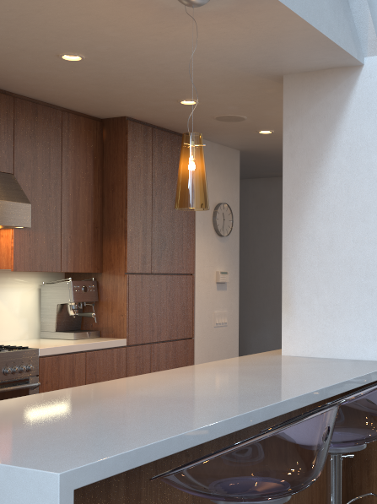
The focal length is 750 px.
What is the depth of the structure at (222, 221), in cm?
668.0
